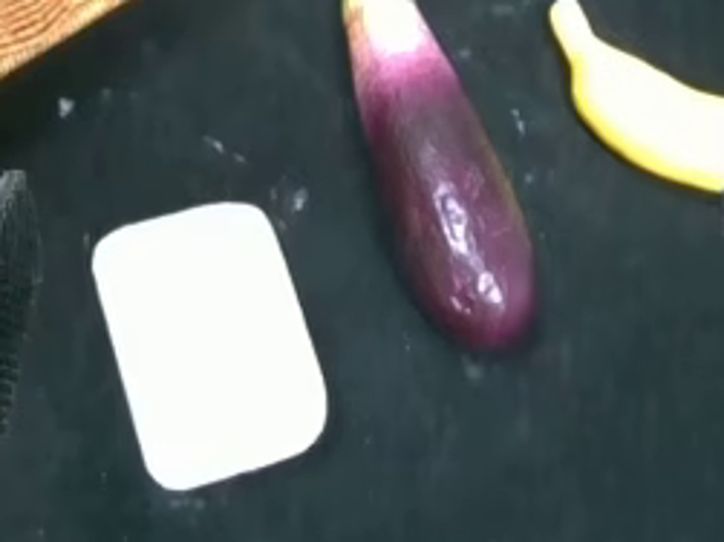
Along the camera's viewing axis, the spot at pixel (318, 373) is 30cm out.
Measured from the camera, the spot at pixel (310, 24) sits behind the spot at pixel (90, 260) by 6cm.
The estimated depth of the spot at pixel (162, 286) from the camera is 29cm.
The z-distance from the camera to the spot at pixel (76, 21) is 33cm.
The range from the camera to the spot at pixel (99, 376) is 30cm.
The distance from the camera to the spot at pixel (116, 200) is 32cm.
